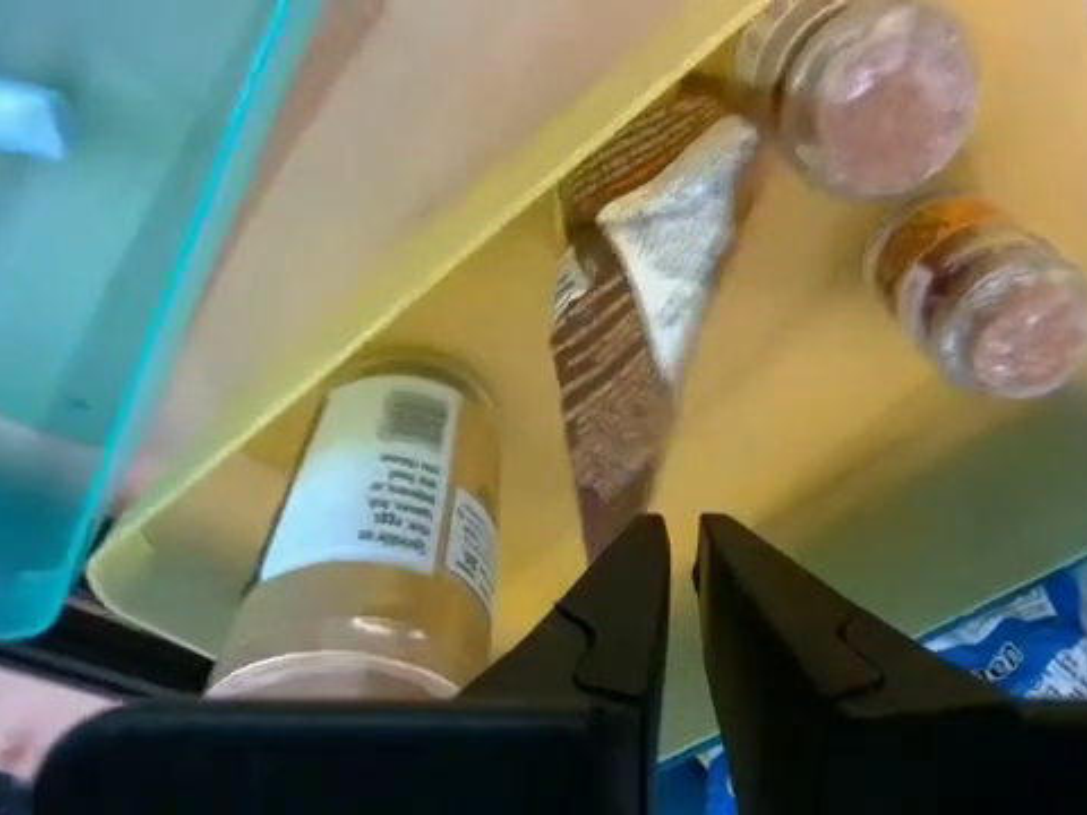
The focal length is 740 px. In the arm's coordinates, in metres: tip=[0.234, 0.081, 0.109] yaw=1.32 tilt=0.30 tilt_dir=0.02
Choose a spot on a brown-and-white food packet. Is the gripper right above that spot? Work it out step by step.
Brown-and-white food packet: pixel (635, 318)
Going straight down, the gripper lands at: (661, 426)
Gap right in the picture ≈ -0.003 m
Gap up in the picture ≈ 0.014 m
Picture right, in the arm's axes = (cos(yaw), sin(yaw)) = (cos(1.32), sin(1.32)) = (0.248, 0.969)
Picture up, in the arm's axes = (-sin(yaw), cos(yaw)) = (-0.969, 0.248)
Move = gap right × picture right + gap up × picture up = -0.003 × (0.248, 0.969) + 0.014 × (-0.969, 0.248) = (-0.014, 0.001) m
Target = tip + move = (0.234, 0.081) + (-0.014, 0.001) = (0.220, 0.082) m
Length of the move = √((-0.014)² + 0.001²) = 0.014 m
Lined up (within 0.02 m)? 0.014 < 0.02, so yes
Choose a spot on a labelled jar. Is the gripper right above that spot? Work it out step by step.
Labelled jar: pixel (361, 533)
Going straight down, the gripper lands at: (661, 426)
Gap right in the picture ≈ -0.065 m
Gap up in the picture ≈ -0.038 m
Picture right, in the arm's axes = (cos(yaw), sin(yaw)) = (cos(1.32), sin(1.32)) = (0.248, 0.969)
Picture up, in the arm's axes = (-sin(yaw), cos(yaw)) = (-0.969, 0.248)
Move = gap right × picture right + gap up × picture up = -0.065 × (0.248, 0.969) + (-0.038) × (-0.969, 0.248) = (0.021, -0.072) m
Target = tip + move = (0.234, 0.081) + (0.021, -0.072) = (0.255, 0.009) m
Length of the move = √(0.021² + (-0.072)²) = 0.075 m
Lined up (within 0.02 m)? 0.075 ≥ 0.02, so no
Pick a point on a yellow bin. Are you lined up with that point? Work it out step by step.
Yellow bin: pixel (1065, 510)
Going straight down, the gripper lands at: (661, 426)
Gap right in the picture ≈ 0.132 m
Gap up in the picture ≈ -0.076 m
Picture right, in the arm's axes = (cos(yaw), sin(yaw)) = (cos(1.32), sin(1.32)) = (0.248, 0.969)
Picture up, in the arm's axes = (-sin(yaw), cos(yaw)) = (-0.969, 0.248)
Move = gap right × picture right + gap up × picture up = 0.132 × (0.248, 0.969) + (-0.076) × (-0.969, 0.248) = (0.106, 0.109) m
Target = tip + move = (0.234, 0.081) + (0.106, 0.109) = (0.340, 0.190) m
Length of the move = √(0.106² + 0.109²) = 0.152 m
Lined up (within 0.02 m)? 0.152 ≥ 0.02, so no
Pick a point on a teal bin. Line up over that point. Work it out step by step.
Teal bin: pixel (44, 295)
Going straight down, the gripper lands at: (661, 426)
Gap right in the picture ≈ -0.166 m
Gap up in the picture ≈ -0.016 m (as if seen from straight overhead; perspective puts the point's pixel above the landing spot)
Picture right, in the arm's axes = (cos(yaw), sin(yaw)) = (cos(1.32), sin(1.32)) = (0.248, 0.969)
Picture up, in the arm's axes = (-sin(yaw), cos(yaw)) = (-0.969, 0.248)
Move = gap right × picture right + gap up × picture up = -0.166 × (0.248, 0.969) + (-0.016) × (-0.969, 0.248) = (-0.026, -0.165) m
Target = tip + move = (0.234, 0.081) + (-0.026, -0.165) = (0.208, -0.084) m
Length of the move = √((-0.026)² + (-0.165)²) = 0.167 m
Lined up already (within 0.02 m)? 0.167 ≥ 0.02, so no
